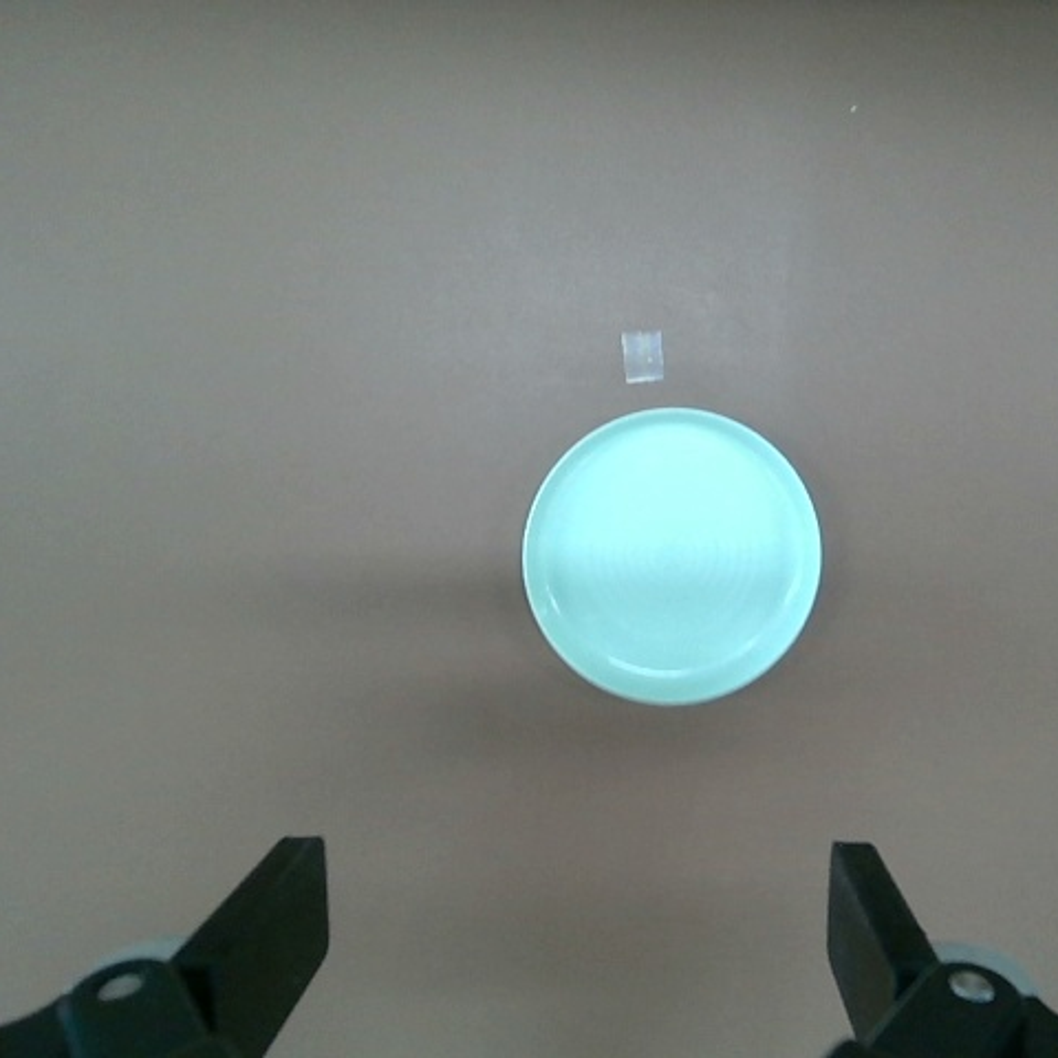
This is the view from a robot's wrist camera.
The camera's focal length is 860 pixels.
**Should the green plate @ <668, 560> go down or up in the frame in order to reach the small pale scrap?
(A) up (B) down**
A

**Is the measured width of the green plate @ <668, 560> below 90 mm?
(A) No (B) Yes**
A

